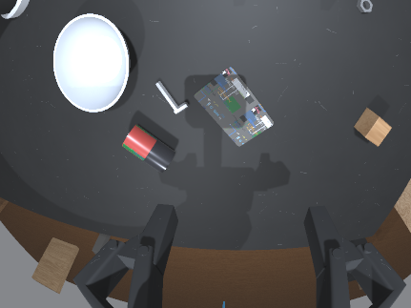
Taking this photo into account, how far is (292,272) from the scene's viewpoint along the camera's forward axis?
190.3 cm

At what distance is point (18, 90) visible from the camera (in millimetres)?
248

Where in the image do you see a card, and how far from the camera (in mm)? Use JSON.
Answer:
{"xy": [234, 107], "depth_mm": 230}

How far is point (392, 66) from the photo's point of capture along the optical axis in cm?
16.7

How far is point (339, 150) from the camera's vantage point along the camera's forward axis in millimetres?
245

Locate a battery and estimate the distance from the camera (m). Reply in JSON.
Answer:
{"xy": [149, 148], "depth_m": 0.241}

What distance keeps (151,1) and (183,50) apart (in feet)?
0.223

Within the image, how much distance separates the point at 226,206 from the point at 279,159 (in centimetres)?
11.6

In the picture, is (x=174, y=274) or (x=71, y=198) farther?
(x=174, y=274)

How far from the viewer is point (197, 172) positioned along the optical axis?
11.43 inches

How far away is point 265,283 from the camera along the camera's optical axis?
2105 mm

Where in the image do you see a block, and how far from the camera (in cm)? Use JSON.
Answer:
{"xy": [372, 127], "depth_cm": 18.8}

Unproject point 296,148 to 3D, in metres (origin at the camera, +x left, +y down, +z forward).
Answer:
(-0.118, -0.005, 0.252)

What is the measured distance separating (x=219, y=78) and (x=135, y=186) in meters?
0.214

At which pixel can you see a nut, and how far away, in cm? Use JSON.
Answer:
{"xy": [366, 2], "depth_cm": 13.2}

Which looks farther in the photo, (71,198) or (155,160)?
(71,198)

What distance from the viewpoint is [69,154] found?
305 millimetres

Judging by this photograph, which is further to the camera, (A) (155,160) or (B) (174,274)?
(B) (174,274)

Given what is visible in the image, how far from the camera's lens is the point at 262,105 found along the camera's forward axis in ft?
0.738

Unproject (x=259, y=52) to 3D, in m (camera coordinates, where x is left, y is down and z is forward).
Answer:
(-0.054, -0.106, 0.192)

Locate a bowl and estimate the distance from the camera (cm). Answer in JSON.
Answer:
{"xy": [92, 62], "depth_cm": 21.3}

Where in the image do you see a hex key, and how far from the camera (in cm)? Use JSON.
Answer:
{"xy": [171, 99], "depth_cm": 22.9}

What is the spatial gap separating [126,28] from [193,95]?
0.110 meters
